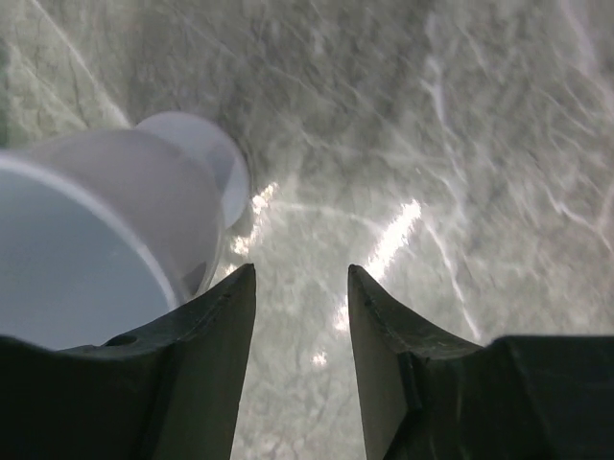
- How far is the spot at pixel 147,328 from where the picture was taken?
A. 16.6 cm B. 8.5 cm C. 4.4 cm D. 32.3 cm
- B. 8.5 cm
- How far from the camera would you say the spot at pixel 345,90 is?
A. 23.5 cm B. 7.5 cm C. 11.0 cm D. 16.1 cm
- D. 16.1 cm
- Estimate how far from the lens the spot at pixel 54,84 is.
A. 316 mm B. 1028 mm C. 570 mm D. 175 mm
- D. 175 mm
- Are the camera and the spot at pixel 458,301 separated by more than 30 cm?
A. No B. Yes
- A. No
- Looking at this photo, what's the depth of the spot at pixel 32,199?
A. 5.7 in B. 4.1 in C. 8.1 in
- B. 4.1 in
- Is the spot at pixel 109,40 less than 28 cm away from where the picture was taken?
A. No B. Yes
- B. Yes
